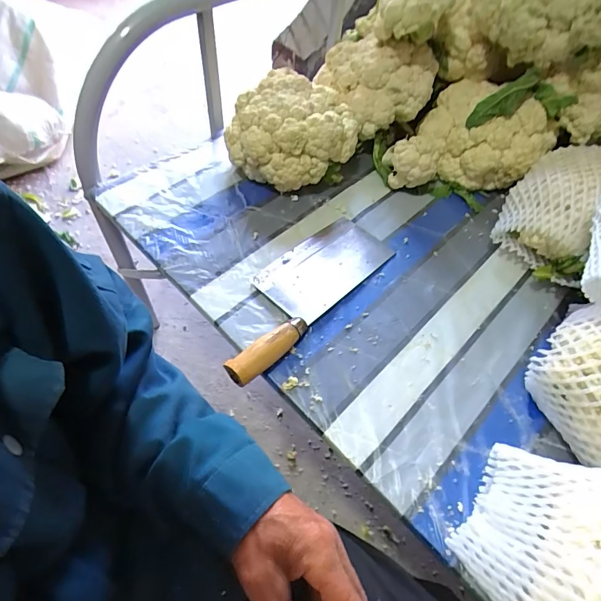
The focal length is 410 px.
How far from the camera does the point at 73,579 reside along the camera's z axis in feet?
0.889

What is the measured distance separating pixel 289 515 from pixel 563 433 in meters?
0.295

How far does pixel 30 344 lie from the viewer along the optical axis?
240 mm

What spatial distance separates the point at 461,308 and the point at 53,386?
0.445 metres

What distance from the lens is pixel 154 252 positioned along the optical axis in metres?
0.522

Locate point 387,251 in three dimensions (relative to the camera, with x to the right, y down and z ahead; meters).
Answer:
(0.118, -0.067, 0.553)

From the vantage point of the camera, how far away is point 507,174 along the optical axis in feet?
1.925

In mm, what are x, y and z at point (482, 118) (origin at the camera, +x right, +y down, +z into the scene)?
(253, -253, 564)

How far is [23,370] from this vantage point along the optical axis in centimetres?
22.4

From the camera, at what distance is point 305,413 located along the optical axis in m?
0.428

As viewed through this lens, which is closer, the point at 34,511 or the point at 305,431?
the point at 34,511

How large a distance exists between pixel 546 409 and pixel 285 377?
0.890ft

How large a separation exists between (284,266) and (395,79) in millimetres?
331

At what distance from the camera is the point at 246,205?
58.1 centimetres

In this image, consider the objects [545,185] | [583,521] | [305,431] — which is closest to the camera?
[583,521]

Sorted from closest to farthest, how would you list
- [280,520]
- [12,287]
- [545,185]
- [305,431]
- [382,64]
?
[12,287] → [280,520] → [545,185] → [382,64] → [305,431]

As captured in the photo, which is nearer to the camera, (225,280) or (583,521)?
(583,521)

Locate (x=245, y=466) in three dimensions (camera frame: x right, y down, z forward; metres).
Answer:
(-0.041, 0.124, 0.302)

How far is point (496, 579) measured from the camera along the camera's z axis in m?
0.327

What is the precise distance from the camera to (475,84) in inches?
24.17

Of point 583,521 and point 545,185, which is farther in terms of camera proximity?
point 545,185

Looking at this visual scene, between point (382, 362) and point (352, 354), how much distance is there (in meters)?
0.036

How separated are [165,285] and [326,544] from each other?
0.823 m
